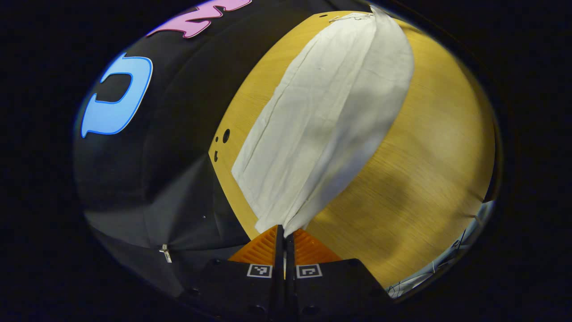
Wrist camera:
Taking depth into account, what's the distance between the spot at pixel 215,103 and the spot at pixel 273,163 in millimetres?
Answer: around 490 mm
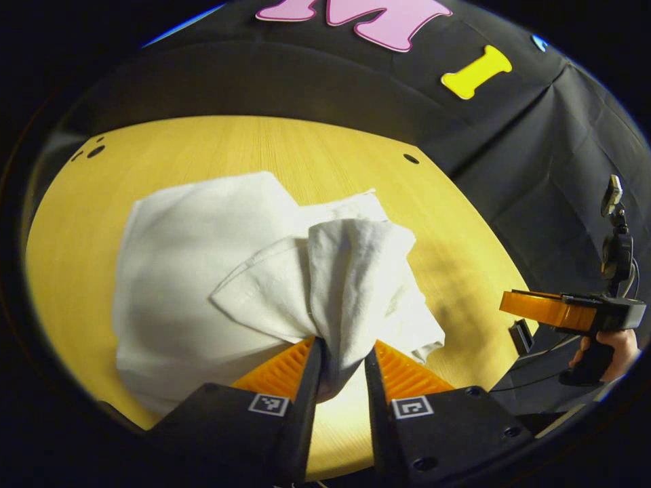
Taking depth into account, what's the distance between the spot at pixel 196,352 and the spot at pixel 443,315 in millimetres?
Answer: around 290 mm
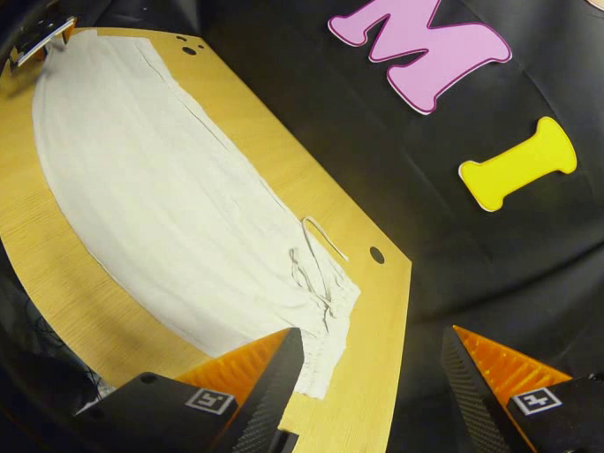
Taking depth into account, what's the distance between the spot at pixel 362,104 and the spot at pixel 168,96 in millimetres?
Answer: around 507 mm
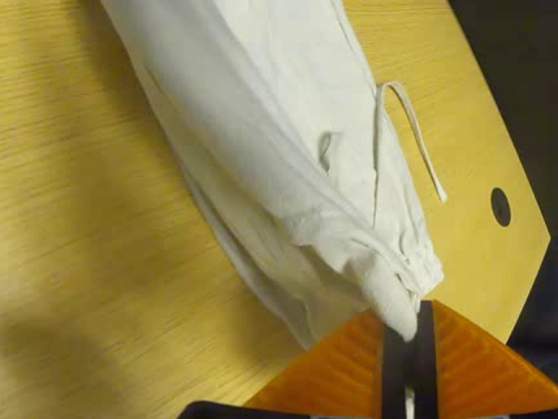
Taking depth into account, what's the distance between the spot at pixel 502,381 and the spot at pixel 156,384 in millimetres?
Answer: around 174 mm
